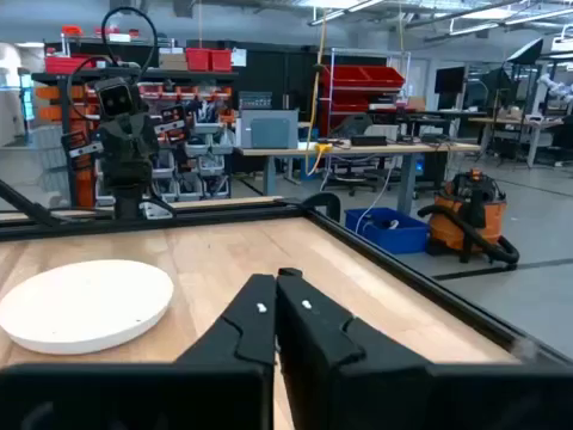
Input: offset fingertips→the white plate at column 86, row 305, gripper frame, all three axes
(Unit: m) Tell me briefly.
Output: Shift 0.191 meters to the left, 0.207 meters down and 0.298 meters forward.
